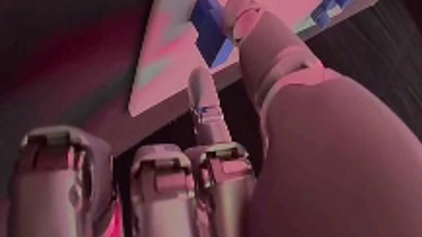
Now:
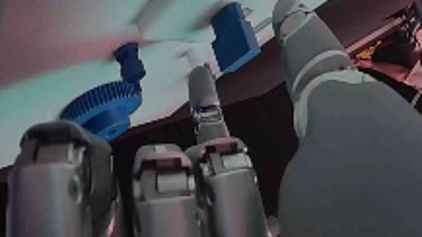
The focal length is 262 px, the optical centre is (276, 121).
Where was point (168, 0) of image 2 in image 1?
out of view
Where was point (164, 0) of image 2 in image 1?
out of view
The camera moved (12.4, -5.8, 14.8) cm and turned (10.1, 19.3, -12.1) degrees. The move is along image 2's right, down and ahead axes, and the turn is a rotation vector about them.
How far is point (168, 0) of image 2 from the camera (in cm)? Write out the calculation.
Same point in image 1: out of view, so can't triangulate
Estimated depth ≈ 10.3 cm
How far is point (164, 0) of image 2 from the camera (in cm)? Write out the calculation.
Same point in image 1: out of view, so can't triangulate
Estimated depth ≈ 10.4 cm
